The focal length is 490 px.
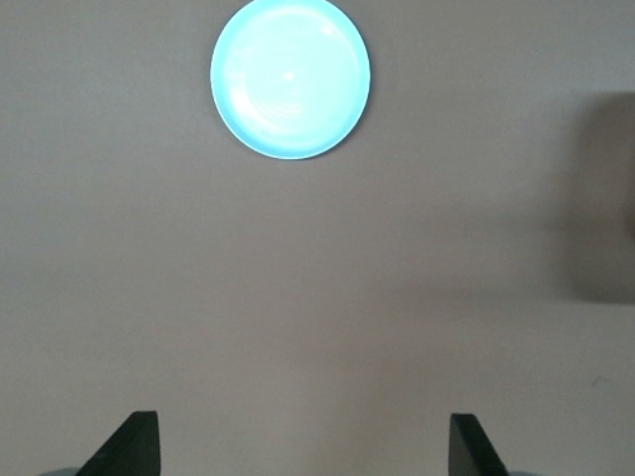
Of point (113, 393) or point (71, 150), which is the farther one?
point (113, 393)

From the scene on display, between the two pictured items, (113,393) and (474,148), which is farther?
(113,393)

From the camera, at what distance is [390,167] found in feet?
1.978

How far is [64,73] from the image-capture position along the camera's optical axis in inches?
24.13

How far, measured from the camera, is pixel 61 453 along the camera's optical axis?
704 mm

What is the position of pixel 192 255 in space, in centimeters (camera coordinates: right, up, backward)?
(-16.0, -2.2, -64.0)

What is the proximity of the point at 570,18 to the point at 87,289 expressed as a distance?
682 millimetres

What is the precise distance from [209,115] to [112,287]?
25.9 centimetres

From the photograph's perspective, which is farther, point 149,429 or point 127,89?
point 127,89

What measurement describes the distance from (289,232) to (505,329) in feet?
1.004

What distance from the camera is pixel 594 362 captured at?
62.5 centimetres

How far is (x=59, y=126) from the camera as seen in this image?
24.58 inches

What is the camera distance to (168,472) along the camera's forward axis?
697 millimetres

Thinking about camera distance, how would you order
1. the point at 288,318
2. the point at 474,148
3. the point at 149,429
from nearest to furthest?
the point at 149,429 < the point at 474,148 < the point at 288,318

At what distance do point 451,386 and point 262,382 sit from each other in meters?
0.253

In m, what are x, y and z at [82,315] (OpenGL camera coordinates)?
(-0.315, -0.103, -0.665)

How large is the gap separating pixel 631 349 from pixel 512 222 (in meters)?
0.236

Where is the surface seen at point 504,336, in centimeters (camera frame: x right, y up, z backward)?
(24.4, -12.8, -62.8)

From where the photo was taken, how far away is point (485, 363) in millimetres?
636

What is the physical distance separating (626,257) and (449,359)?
0.255 m

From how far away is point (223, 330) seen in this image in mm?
654

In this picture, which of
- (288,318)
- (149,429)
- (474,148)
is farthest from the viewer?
(288,318)

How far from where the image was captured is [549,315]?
61.9 centimetres
